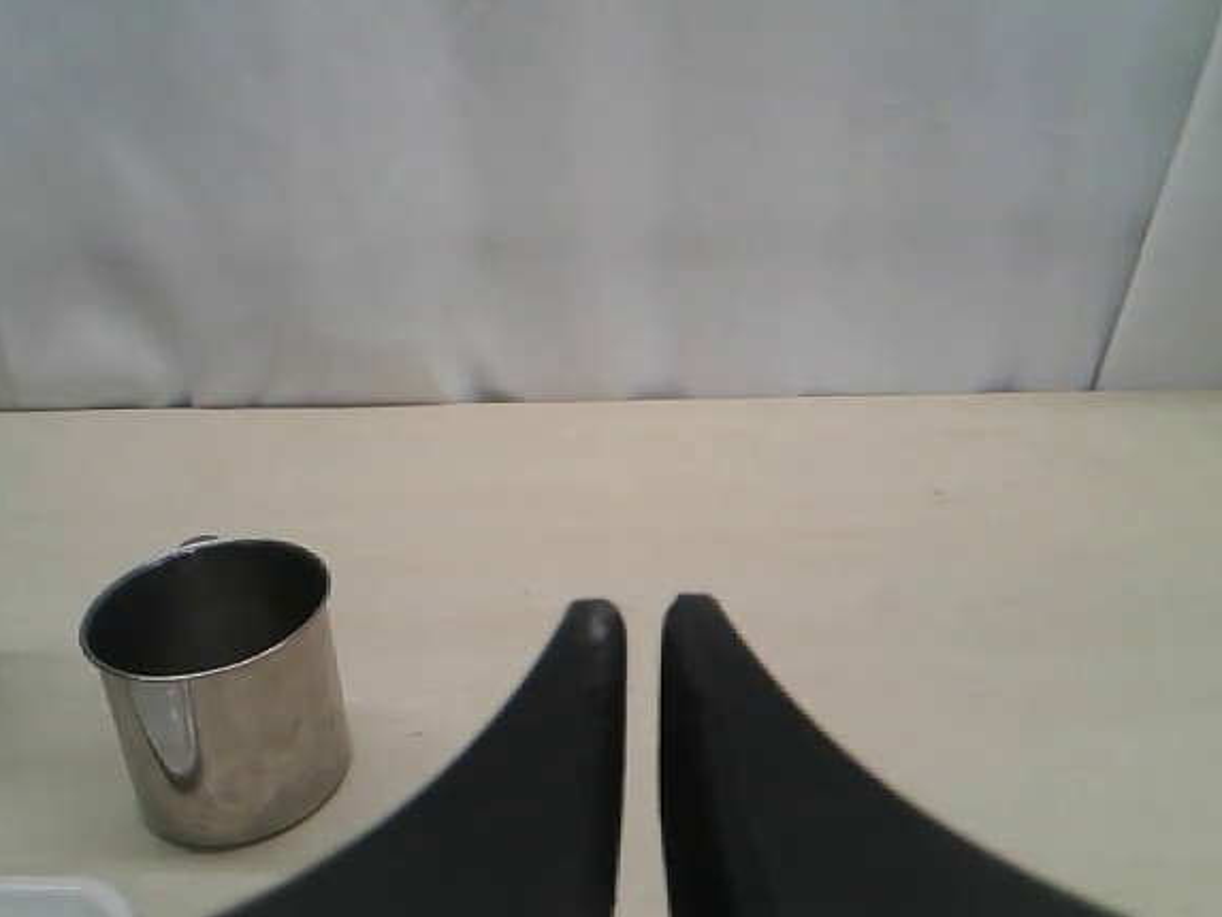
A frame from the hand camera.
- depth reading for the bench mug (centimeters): 34.3
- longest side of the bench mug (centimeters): 11.4
